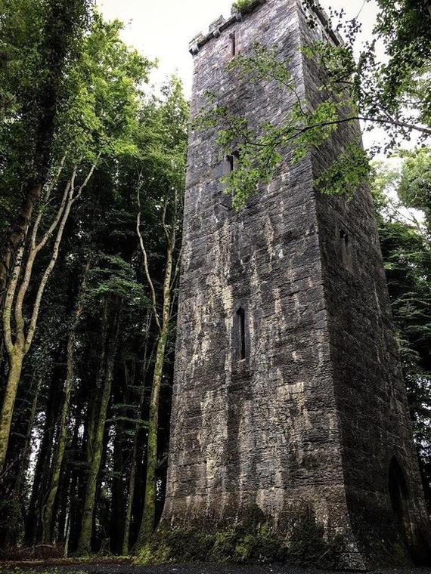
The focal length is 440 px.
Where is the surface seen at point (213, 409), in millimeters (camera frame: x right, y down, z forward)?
(-36, 2344, 8398)

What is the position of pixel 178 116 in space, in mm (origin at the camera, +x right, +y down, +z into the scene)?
(-1556, -7232, 18672)

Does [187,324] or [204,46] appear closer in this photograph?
[187,324]

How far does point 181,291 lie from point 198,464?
3.89 m

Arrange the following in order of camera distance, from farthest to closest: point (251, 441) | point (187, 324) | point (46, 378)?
point (46, 378) > point (187, 324) > point (251, 441)

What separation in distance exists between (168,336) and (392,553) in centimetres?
985

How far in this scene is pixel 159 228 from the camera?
59.0 feet

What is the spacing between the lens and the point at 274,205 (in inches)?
370

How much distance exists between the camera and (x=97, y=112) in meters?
15.1

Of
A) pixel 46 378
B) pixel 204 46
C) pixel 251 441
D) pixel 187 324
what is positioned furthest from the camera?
pixel 46 378

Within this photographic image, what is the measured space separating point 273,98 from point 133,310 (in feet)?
31.1

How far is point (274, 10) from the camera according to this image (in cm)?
1251

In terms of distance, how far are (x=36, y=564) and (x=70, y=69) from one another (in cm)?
943

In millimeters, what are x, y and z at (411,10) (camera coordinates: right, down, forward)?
(3212, -4525, 7207)

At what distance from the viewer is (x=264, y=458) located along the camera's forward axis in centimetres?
731

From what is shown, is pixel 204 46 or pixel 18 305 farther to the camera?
pixel 204 46

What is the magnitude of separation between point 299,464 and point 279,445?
0.46 meters

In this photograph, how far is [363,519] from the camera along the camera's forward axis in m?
6.36

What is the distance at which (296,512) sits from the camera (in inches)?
258

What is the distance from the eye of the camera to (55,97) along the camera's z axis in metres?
7.75

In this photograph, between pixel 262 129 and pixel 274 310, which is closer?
pixel 274 310

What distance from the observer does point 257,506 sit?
7.04 m

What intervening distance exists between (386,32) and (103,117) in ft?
31.2
